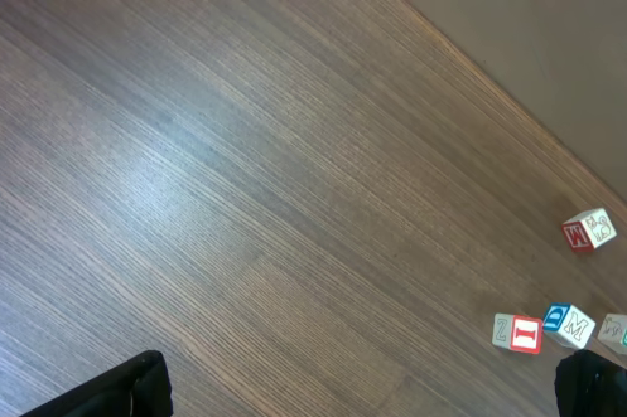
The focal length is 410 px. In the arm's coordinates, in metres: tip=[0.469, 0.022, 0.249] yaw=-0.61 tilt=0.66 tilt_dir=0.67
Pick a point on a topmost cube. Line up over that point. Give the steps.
Topmost cube: pixel (589, 231)
Where the gripper would land: (300, 317)
Offset right in the picture ≈ 0.264 m
Offset up in the picture ≈ 0.082 m
Picture right, in the arm's axes = (cos(yaw), sin(yaw)) = (cos(-0.61), sin(-0.61)) = (0.820, -0.573)
Picture up, in the arm's axes = (-sin(yaw), cos(yaw)) = (0.573, 0.820)
Move = offset right × picture right + offset up × picture up = 0.264 × (0.820, -0.573) + 0.082 × (0.573, 0.820) = (0.263, -0.084) m
Target = tip + move = (0.469, 0.022) + (0.263, -0.084) = (0.732, -0.062) m
Length of the move = √(0.263² + (-0.084)²) = 0.276 m
Lined up to begin with (within 0.02 m)? 0.276 ≥ 0.02, so no
